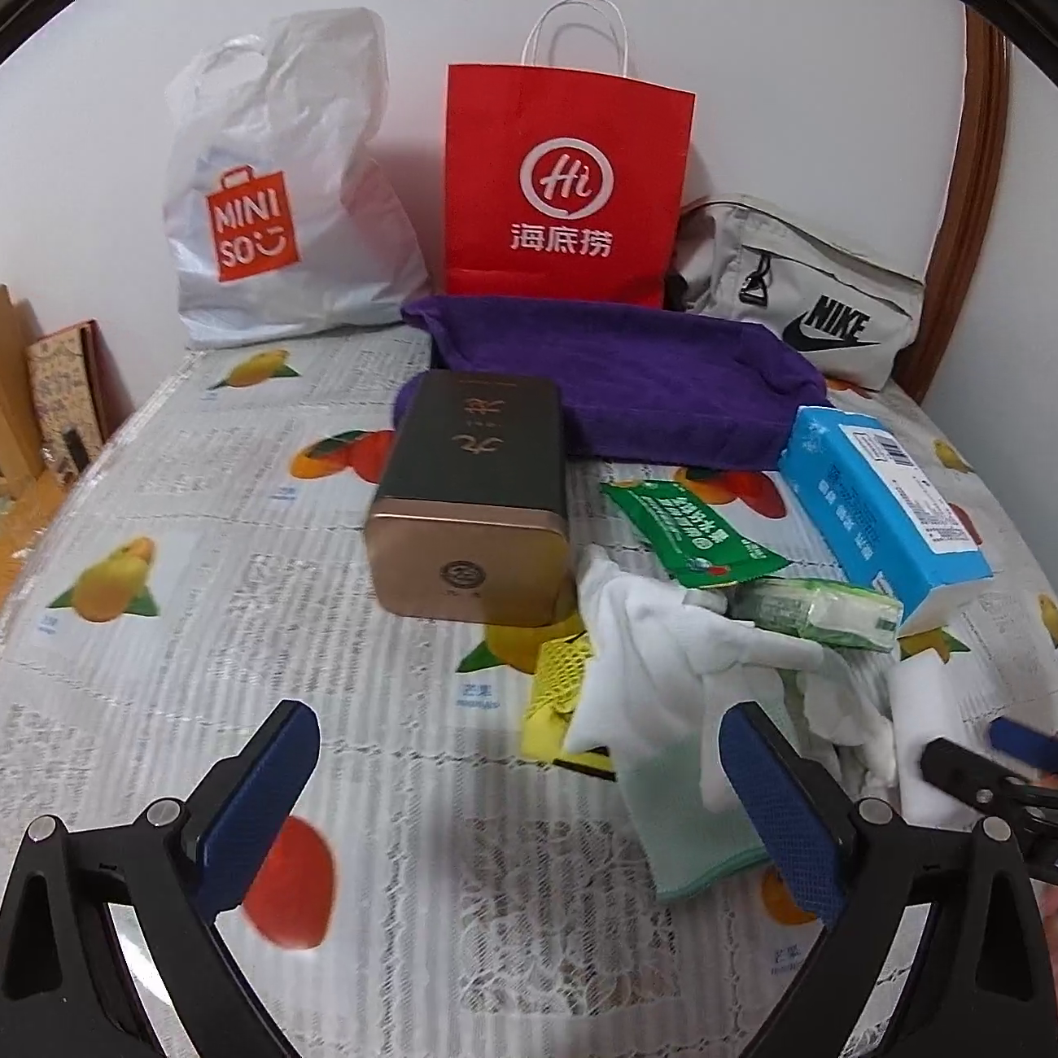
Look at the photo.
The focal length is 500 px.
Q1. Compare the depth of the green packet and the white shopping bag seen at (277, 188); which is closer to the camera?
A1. green packet

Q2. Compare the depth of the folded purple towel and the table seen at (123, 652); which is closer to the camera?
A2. table

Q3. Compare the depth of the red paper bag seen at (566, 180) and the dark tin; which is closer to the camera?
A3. dark tin

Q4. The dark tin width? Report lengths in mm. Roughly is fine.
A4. 75

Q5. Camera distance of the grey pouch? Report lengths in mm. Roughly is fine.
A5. 419

